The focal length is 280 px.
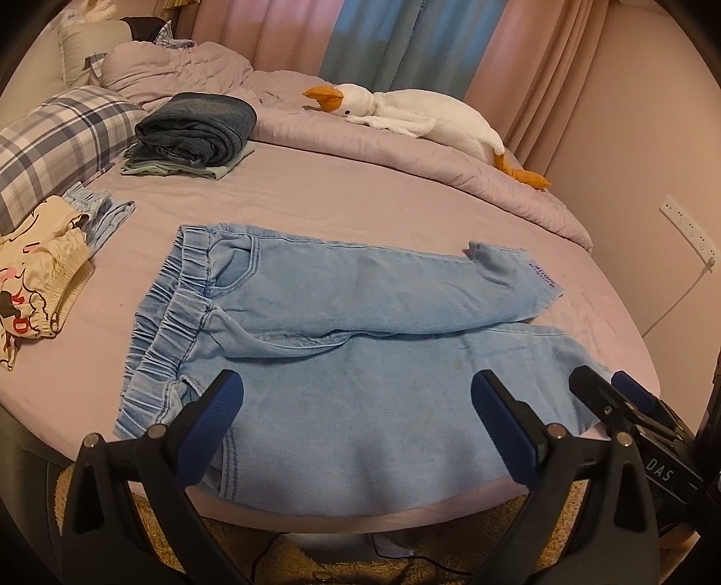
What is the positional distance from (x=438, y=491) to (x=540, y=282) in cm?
45.0

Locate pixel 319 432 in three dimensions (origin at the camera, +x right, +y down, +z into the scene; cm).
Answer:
(-3.2, 10.4, 19.1)

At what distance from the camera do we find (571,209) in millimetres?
1242

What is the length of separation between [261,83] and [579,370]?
123.8 cm

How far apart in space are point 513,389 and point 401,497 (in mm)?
182

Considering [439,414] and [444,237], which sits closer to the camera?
[439,414]

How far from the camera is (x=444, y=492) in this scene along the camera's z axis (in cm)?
17.7

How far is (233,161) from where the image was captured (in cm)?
43.5

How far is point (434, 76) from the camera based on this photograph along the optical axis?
3.464ft

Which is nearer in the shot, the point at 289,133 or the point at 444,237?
the point at 444,237

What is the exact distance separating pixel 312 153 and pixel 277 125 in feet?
0.37

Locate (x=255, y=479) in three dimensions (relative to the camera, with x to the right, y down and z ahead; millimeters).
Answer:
(-74, 127, 150)

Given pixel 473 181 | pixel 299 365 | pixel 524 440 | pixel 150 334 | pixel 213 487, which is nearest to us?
pixel 524 440

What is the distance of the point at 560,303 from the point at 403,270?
0.36 metres

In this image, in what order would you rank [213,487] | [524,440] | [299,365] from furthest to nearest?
[299,365] → [213,487] → [524,440]

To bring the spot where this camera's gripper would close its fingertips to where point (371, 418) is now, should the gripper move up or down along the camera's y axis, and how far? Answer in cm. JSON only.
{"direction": "down", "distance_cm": 6.6}

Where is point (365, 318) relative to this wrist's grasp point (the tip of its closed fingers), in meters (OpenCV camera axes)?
(0.004, -0.013, 0.125)

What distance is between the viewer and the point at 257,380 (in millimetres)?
205

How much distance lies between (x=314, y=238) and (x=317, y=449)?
0.804 ft

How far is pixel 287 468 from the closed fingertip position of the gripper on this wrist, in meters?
0.11

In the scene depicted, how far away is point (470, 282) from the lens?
1.222 ft

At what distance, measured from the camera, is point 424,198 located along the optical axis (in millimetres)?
566

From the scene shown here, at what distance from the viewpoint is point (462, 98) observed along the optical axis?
45.78 inches

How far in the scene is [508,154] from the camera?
1.11 meters

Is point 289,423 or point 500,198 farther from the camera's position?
point 500,198

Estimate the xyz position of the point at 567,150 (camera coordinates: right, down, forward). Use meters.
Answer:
(1.297, -0.916, 1.211)

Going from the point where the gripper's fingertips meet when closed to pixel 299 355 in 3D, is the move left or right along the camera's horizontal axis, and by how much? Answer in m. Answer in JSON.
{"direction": "left", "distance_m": 0.052}
